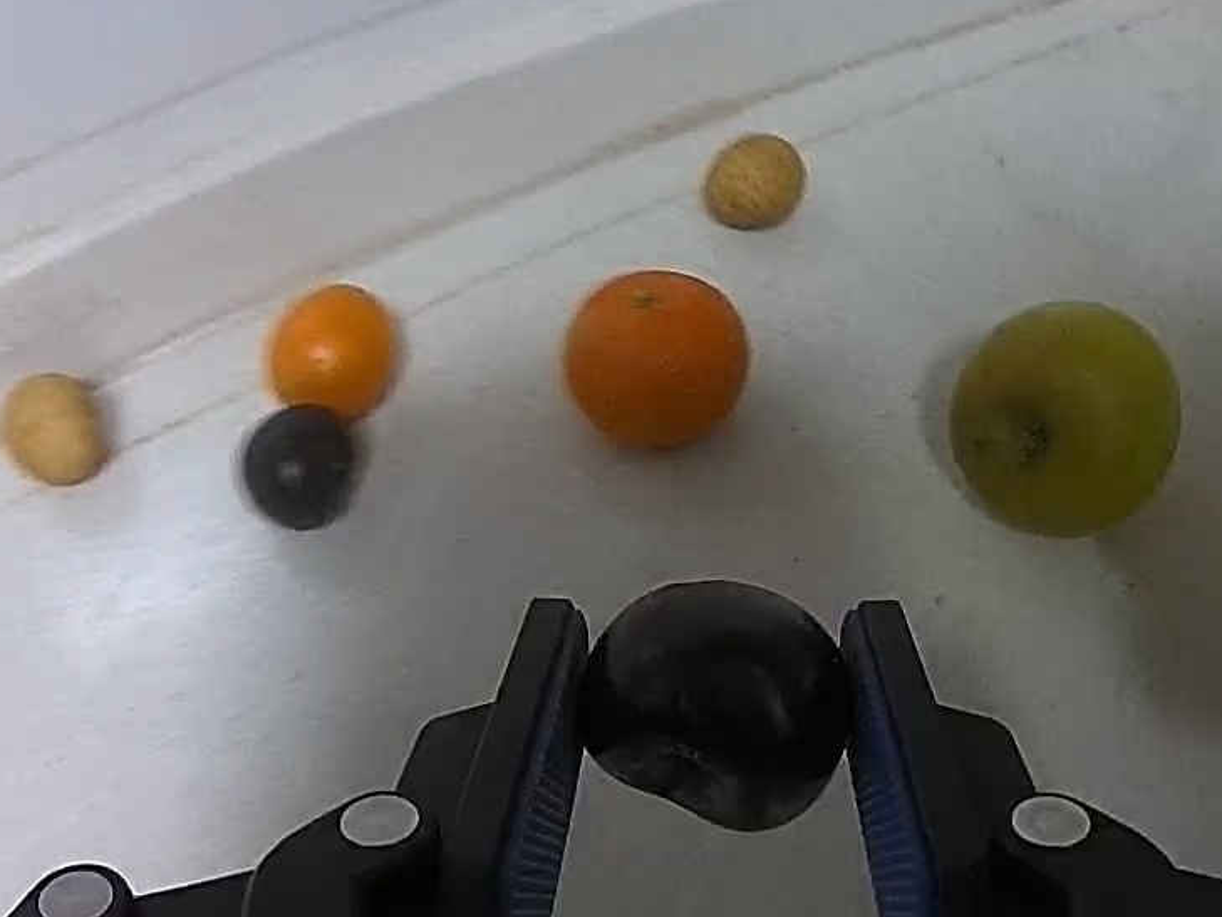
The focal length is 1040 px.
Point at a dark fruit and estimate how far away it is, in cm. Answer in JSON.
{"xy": [709, 699], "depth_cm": 10.7}
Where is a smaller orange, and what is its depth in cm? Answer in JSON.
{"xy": [337, 337], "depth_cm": 22.5}
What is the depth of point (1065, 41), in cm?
37.0
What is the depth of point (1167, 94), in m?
0.35
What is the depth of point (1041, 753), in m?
0.18
